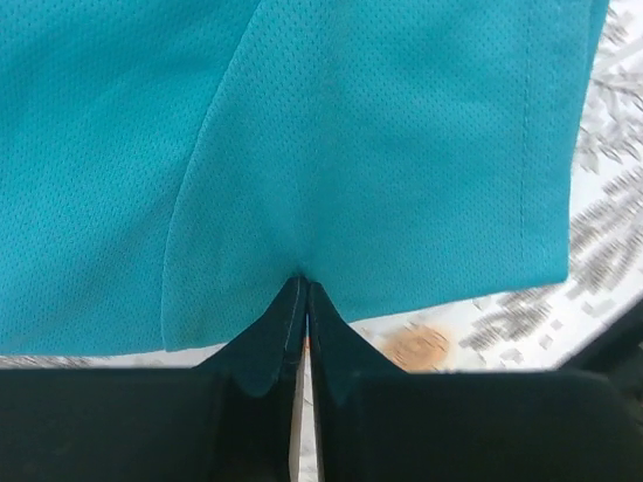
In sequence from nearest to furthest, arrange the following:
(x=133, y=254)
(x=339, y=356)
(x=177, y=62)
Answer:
(x=339, y=356), (x=177, y=62), (x=133, y=254)

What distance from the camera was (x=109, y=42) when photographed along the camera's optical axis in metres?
0.102

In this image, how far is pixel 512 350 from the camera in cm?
18.1

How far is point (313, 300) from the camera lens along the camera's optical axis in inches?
4.78

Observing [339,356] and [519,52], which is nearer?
[339,356]

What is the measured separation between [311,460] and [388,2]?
98 mm

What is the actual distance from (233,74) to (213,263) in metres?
0.055

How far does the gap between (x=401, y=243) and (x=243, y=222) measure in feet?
0.160

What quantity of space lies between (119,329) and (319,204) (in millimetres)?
74

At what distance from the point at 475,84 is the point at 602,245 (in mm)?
79

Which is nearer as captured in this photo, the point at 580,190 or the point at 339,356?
the point at 339,356

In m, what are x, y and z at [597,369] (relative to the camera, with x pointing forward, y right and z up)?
(0.200, 0.119, -0.055)

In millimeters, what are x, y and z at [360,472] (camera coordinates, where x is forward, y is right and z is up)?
(31, 3, -16)

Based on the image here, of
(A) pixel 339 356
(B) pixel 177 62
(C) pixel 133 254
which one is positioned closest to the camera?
(A) pixel 339 356

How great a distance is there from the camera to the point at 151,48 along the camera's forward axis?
105mm

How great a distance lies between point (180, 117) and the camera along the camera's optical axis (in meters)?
0.115

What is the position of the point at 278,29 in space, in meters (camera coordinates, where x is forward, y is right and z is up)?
(0.104, -0.010, 0.049)

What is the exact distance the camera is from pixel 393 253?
0.472ft

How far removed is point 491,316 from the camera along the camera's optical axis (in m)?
0.170

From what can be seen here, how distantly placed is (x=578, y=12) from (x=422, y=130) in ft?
0.149

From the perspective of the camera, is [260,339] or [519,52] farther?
[519,52]

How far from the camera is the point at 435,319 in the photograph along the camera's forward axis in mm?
168

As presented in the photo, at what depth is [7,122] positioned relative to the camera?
10.9 cm
